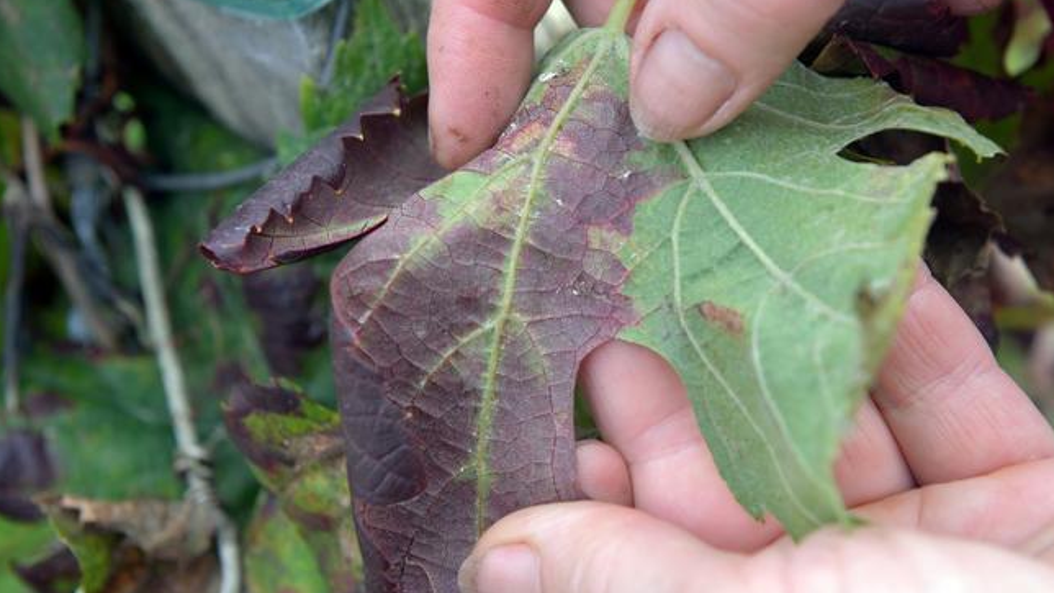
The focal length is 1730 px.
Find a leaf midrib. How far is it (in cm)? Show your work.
Position in the image: (511, 287)
Opposite edges: (477, 533), (604, 31)
Span in the image = sqrt((604 - 477)^2 + (533 - 31)^2) = 518 px
Real span: about 7.2 cm
Depth = focal length * real span / span in the image = 1730 * 7.2 / 518 = 24.0 cm
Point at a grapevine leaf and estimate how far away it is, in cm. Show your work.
Position in the image: (568, 290)
Opposite edges: (352, 467), (951, 113)
Span in the image = sqrt((951 - 352)^2 + (467 - 113)^2) = 696 px
Real span: about 9.7 cm
Depth = focal length * real span / span in the image = 1730 * 9.7 / 696 = 24.1 cm
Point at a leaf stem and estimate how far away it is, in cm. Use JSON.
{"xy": [182, 407], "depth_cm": 30.7}
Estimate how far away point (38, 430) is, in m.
0.308
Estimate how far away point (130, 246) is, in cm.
32.7
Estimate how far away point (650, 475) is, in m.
0.246
